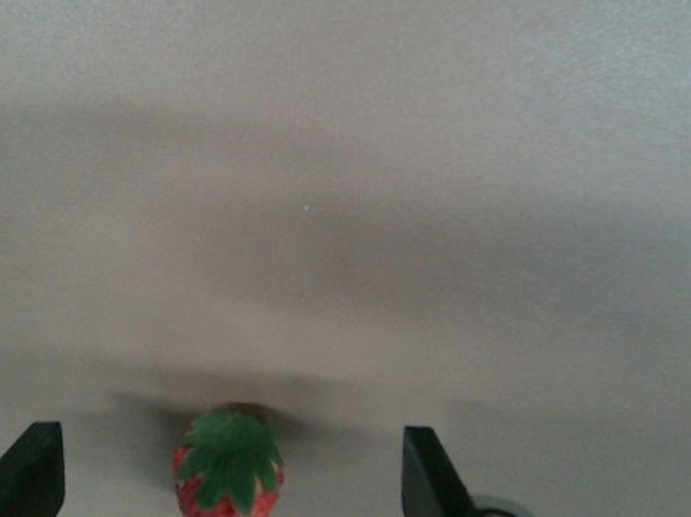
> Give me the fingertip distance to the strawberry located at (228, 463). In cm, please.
1.3cm away.
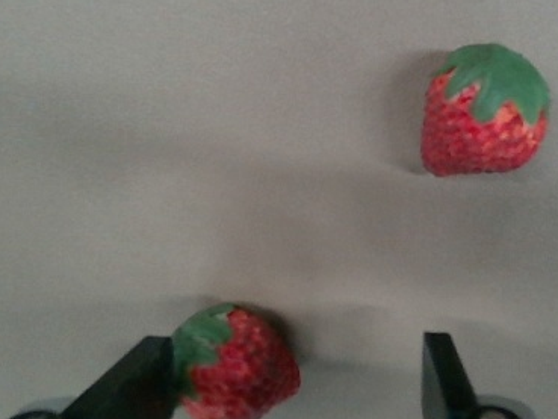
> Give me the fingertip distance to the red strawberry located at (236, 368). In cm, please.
1.9cm away.
